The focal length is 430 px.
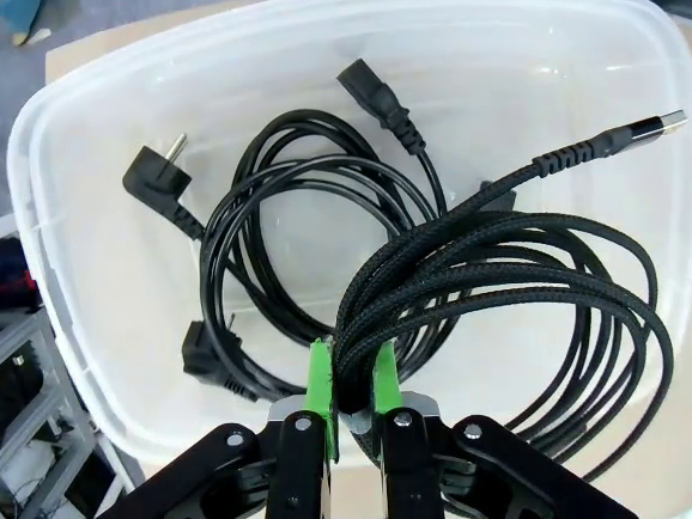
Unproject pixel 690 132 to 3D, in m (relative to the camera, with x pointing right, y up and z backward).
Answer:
(0.159, 0.059, -0.150)

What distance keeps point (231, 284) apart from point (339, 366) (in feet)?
0.556

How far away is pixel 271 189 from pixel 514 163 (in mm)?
152

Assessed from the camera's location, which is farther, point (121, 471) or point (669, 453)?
point (121, 471)

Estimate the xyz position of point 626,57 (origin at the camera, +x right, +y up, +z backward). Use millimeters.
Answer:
(137, 99, -165)

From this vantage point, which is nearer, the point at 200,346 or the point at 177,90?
the point at 177,90

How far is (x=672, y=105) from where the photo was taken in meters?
0.152

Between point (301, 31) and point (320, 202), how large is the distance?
0.124 metres

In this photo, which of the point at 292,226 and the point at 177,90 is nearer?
the point at 177,90

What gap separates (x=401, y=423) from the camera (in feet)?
0.338

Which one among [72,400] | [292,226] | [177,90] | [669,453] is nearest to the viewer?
[177,90]

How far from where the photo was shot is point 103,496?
141.6cm

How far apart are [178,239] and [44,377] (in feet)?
4.471

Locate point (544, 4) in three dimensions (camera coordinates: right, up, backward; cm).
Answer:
(8.2, 10.6, -14.5)

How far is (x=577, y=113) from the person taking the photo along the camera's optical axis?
0.756ft

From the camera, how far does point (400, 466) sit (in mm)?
88

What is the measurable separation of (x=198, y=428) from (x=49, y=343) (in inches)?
51.53

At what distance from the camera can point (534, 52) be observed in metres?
0.216

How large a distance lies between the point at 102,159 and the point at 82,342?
10.4 centimetres

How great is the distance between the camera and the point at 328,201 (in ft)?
0.888

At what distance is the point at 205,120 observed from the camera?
0.802 ft

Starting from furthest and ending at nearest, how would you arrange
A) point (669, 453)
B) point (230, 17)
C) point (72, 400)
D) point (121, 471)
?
1. point (121, 471)
2. point (72, 400)
3. point (669, 453)
4. point (230, 17)

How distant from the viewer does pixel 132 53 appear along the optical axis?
0.486 ft
